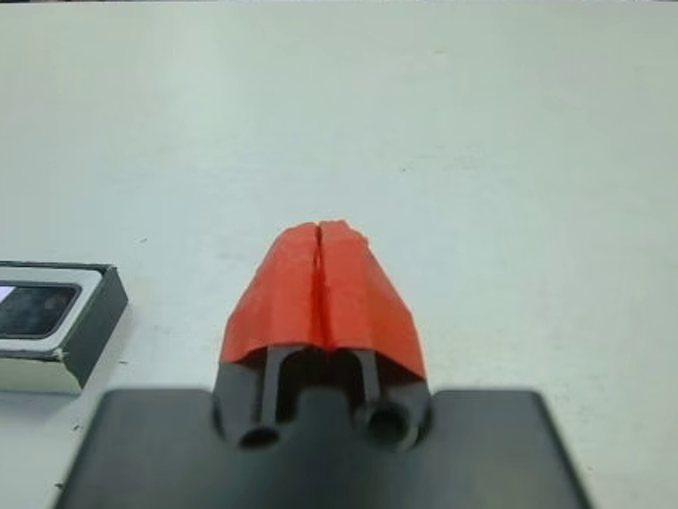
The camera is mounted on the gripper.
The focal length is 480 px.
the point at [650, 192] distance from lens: 0.262 m
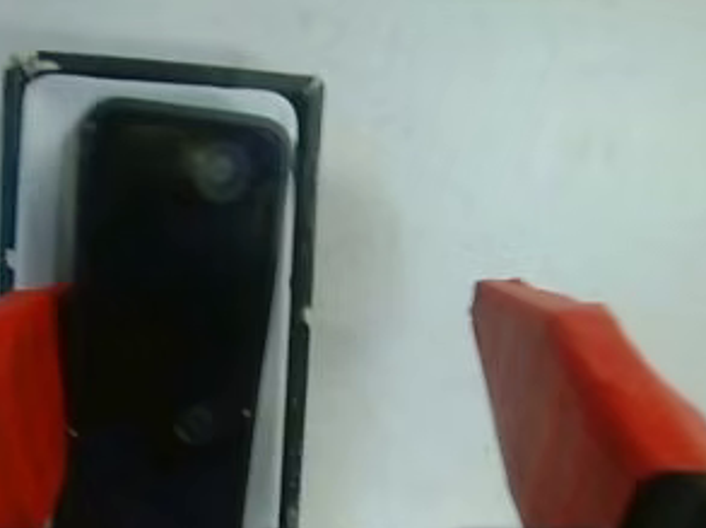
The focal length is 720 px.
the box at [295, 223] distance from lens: 0.114 m
